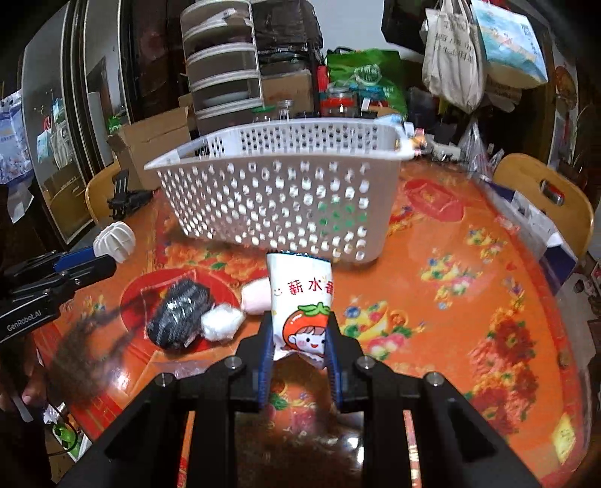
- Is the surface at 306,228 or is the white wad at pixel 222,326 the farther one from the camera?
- the surface at 306,228
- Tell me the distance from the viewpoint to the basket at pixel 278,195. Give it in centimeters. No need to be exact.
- 20 centimeters
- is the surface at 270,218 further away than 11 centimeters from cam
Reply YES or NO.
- YES
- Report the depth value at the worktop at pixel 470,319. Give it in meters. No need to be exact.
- 0.17 meters
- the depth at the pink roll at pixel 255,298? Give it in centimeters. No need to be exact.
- 19 centimeters
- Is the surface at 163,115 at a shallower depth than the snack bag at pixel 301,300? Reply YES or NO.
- NO
